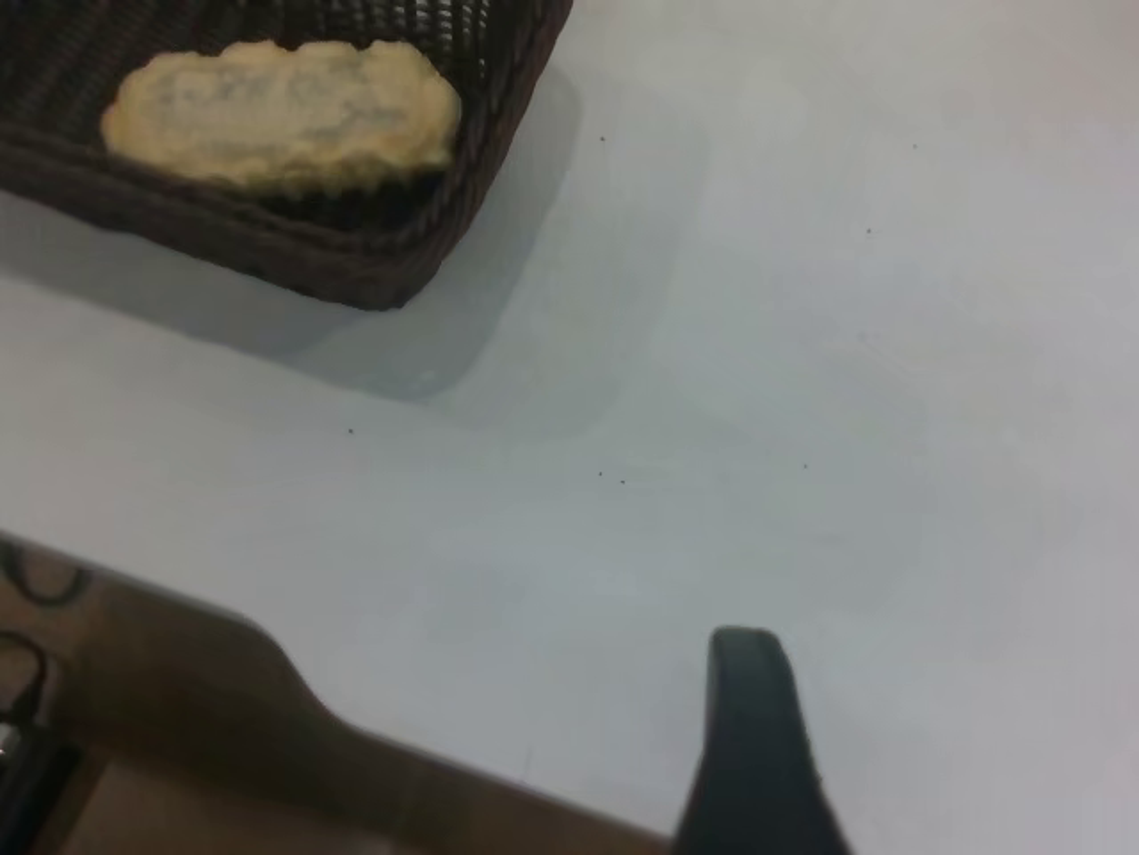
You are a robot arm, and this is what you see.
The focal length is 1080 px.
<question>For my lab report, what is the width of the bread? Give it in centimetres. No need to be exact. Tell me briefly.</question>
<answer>Maybe 6 cm.</answer>
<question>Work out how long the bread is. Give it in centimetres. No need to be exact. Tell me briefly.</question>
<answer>around 15 cm</answer>
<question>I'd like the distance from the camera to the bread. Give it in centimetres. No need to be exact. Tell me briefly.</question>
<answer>The depth is 46 cm.</answer>
